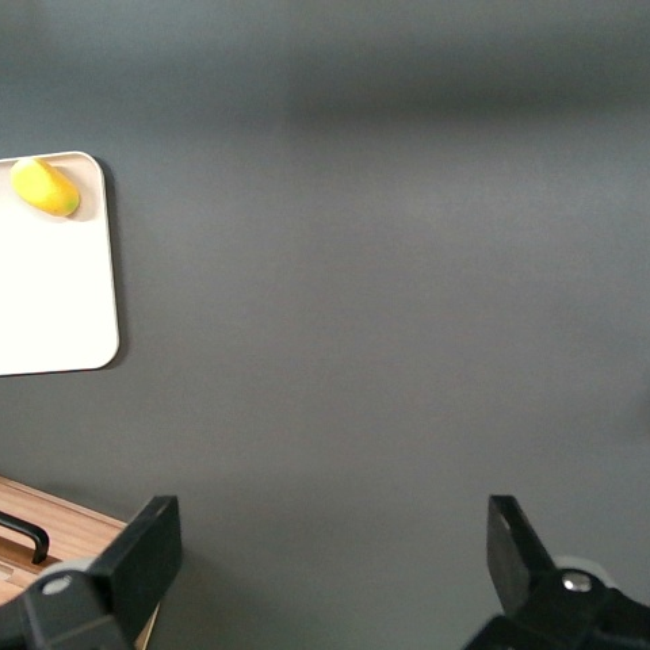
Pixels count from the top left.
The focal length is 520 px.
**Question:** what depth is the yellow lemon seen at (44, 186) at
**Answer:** Approx. 59.8 centimetres

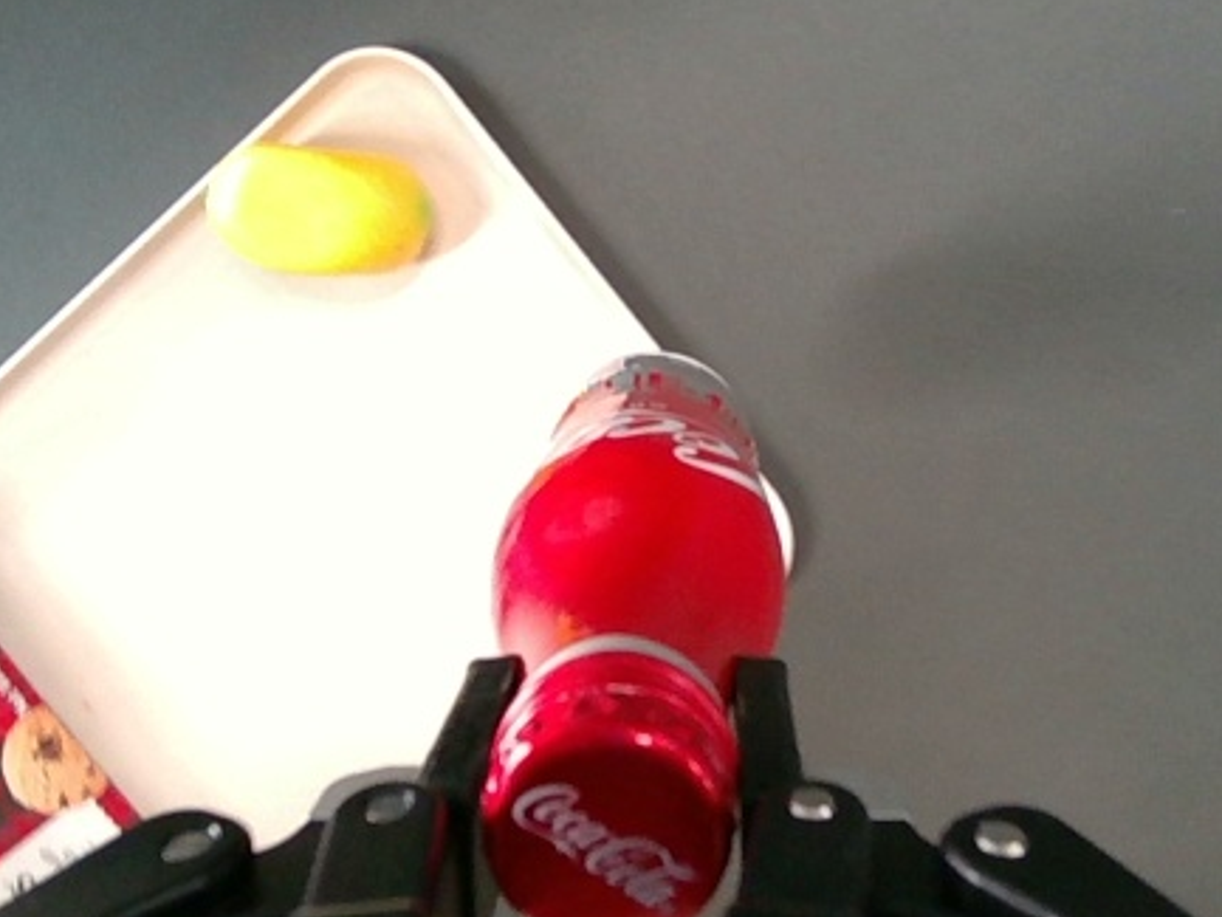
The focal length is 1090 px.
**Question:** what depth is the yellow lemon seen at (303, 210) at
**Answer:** Approx. 38.3 centimetres

